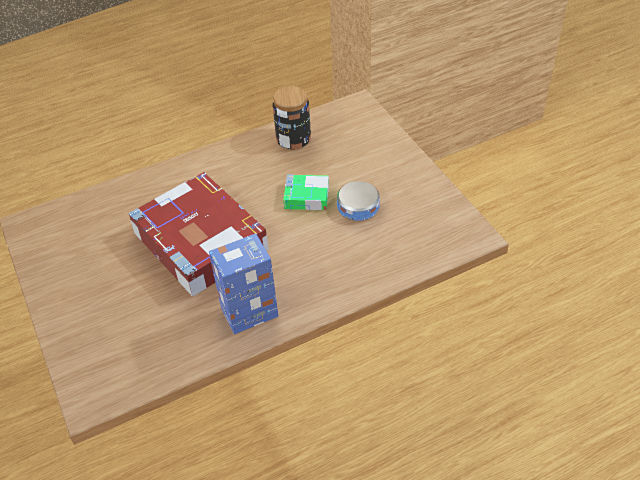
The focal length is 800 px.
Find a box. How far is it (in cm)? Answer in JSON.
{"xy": [306, 192], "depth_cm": 159.8}
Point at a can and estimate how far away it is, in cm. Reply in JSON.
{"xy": [358, 201], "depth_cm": 156.5}
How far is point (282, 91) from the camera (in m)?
1.674
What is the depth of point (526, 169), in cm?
286.5
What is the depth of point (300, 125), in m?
1.679
